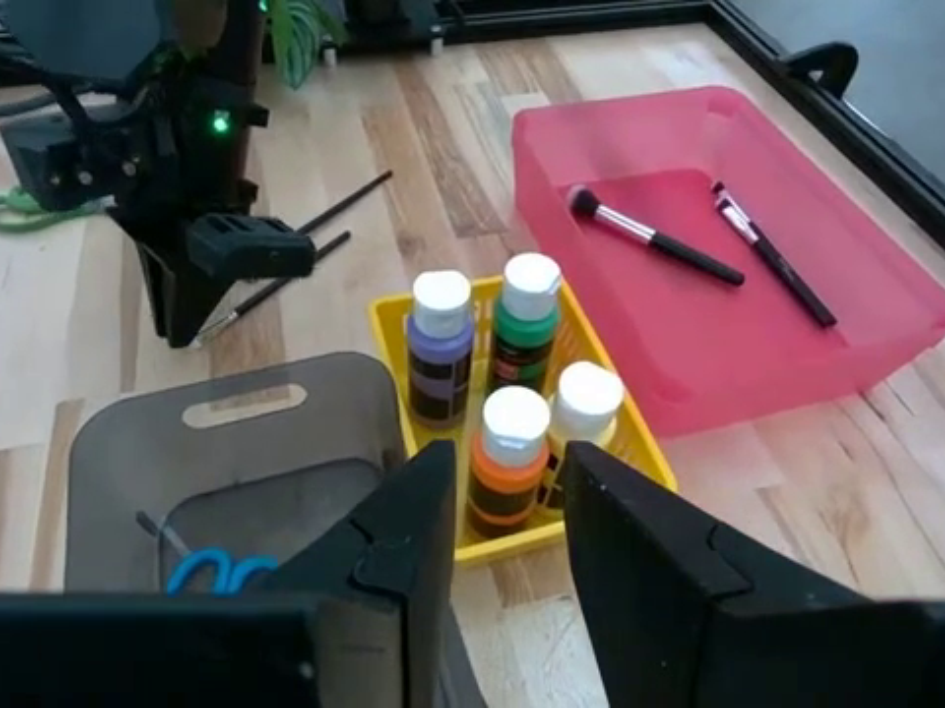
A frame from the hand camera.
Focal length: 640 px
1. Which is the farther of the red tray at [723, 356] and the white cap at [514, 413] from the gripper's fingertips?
red tray
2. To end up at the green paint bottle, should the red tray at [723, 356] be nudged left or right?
left
